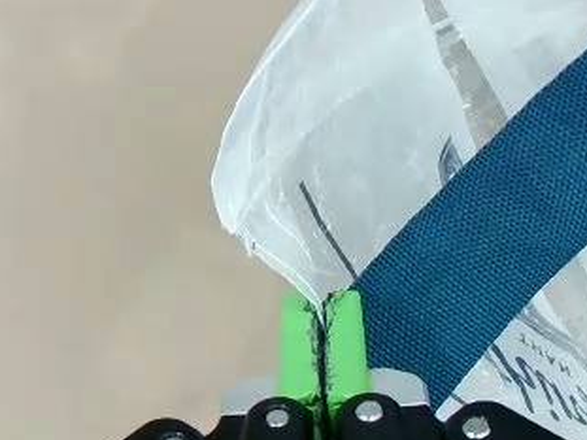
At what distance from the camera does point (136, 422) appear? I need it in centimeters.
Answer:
37 cm
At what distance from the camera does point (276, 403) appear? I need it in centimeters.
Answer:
11 cm
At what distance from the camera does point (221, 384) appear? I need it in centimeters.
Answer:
37 cm
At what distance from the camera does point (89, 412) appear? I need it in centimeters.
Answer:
37 cm
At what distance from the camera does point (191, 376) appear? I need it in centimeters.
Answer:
37 cm
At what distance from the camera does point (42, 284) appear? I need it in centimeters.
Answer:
35 cm
